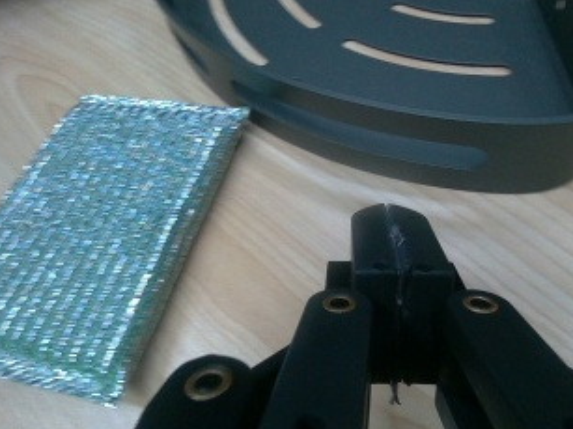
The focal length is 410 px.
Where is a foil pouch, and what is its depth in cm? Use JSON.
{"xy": [64, 273], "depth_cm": 14.6}
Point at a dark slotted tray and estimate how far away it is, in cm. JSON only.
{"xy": [460, 94], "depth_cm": 19.2}
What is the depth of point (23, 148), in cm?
20.6
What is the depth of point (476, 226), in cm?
15.9
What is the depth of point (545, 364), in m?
0.06
